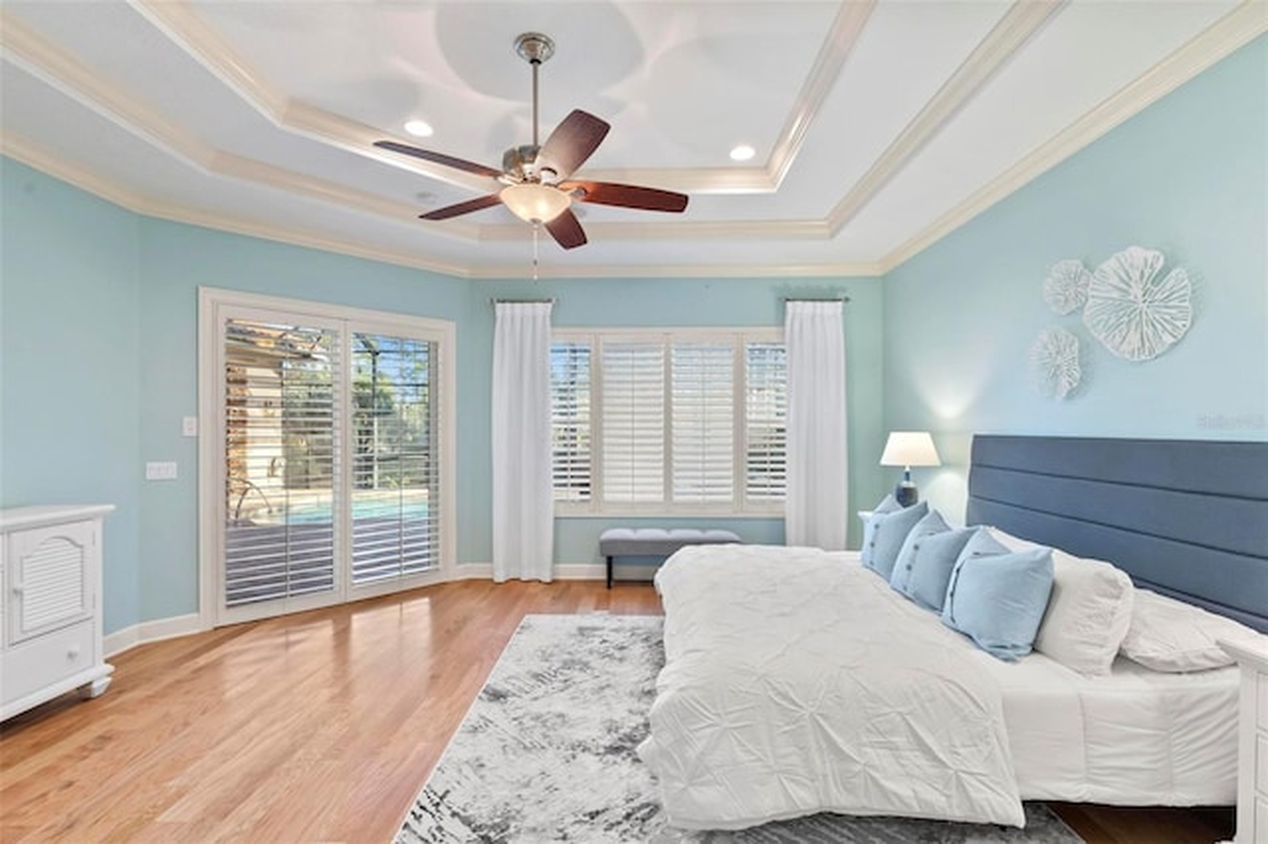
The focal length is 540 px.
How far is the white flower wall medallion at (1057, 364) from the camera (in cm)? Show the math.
Edges: (1057, 327), (1057, 400)
Real size ≈ 37.5 cm
Apparent size = 400 − 327 = 73 px
Depth = focal length × real size ÷ apparent size = 540 × 37.5 ÷ 73 = 277.4 cm
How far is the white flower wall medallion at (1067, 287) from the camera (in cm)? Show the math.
Edges: (1067, 259), (1067, 315)
Real size ≈ 27.9 cm
Apparent size = 315 − 259 = 56 px
Depth = focal length × real size ÷ apparent size = 540 × 27.9 ÷ 56 = 269.0 cm
